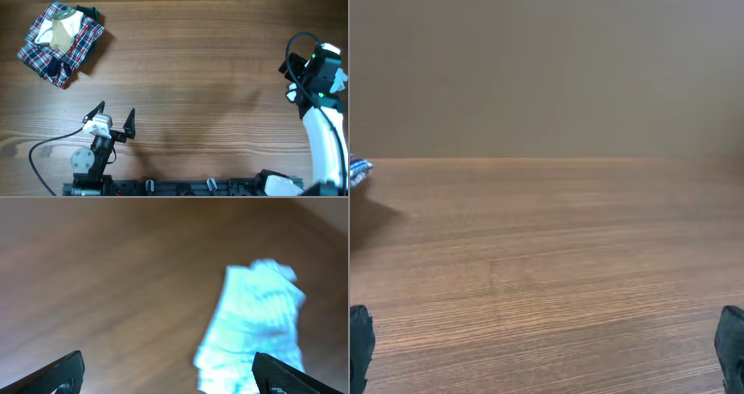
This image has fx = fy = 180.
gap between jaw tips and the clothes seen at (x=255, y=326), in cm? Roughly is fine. 23 cm
